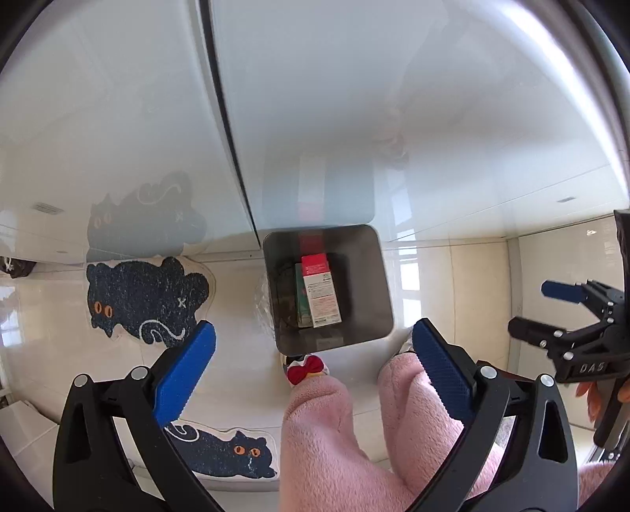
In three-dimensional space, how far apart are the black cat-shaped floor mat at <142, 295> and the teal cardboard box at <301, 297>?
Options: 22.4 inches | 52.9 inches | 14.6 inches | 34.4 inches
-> 22.4 inches
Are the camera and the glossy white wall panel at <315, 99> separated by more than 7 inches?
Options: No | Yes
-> No
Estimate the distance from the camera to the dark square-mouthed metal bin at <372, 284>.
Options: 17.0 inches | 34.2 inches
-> 17.0 inches
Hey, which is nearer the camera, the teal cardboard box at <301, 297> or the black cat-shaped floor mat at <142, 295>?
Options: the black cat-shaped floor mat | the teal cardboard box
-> the teal cardboard box
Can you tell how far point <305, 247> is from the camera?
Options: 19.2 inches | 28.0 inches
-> 19.2 inches
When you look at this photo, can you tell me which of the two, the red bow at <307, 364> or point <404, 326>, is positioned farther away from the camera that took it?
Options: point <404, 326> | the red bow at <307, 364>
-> point <404, 326>
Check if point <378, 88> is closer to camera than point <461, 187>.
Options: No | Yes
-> Yes
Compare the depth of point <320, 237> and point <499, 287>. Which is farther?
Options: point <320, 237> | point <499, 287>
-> point <499, 287>
